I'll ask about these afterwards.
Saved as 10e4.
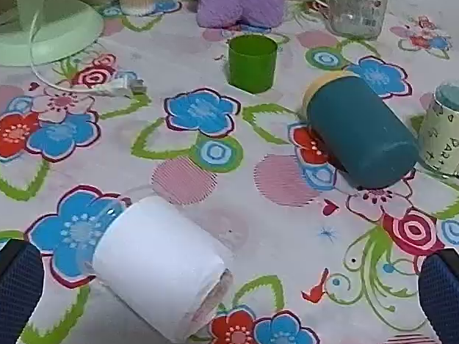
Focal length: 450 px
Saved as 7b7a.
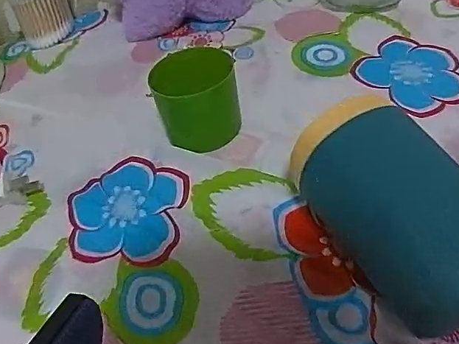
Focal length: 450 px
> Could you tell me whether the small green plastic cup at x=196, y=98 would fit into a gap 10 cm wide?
yes
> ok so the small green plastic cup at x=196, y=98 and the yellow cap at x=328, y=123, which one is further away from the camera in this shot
the small green plastic cup
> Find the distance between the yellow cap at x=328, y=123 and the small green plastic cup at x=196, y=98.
8.1 cm
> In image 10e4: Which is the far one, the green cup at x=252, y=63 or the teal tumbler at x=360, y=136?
the green cup
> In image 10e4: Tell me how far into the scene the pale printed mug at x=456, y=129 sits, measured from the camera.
35.0 cm
